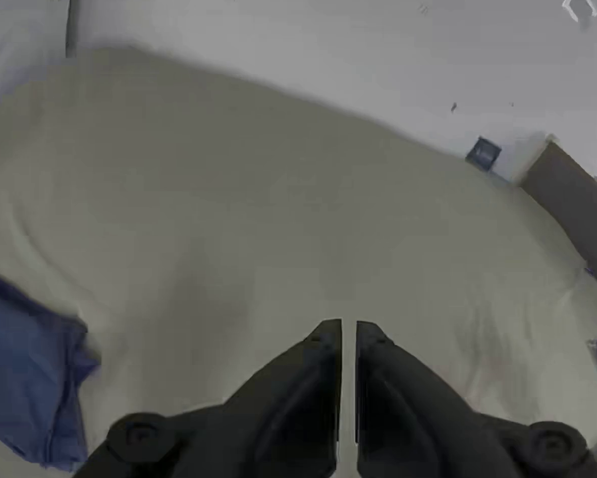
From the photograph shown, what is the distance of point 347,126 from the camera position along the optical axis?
3.152 ft

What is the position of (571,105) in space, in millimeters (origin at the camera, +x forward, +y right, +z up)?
(897, 1398, 670)

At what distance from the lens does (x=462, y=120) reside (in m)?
1.034

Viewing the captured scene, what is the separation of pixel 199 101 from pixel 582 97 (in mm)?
1814

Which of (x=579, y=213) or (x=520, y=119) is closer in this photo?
(x=579, y=213)

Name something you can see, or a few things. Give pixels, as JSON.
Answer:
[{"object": "blue shirt", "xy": [7, 373]}]

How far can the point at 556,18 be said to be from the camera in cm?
61.1

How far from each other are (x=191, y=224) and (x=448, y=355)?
1.496 ft

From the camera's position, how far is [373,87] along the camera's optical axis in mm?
959

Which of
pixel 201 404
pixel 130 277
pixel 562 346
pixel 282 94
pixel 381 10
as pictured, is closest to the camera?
pixel 201 404

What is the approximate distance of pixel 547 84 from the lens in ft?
2.782

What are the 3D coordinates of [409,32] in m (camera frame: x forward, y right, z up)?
(0.792, 0.372, 0.746)

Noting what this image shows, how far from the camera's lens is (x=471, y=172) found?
1.094 metres

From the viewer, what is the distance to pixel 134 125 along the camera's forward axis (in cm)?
56.2

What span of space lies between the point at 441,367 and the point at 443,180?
0.721 meters

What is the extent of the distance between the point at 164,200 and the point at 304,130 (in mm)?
506

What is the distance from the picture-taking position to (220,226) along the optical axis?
0.457m

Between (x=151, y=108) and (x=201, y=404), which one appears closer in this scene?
(x=201, y=404)
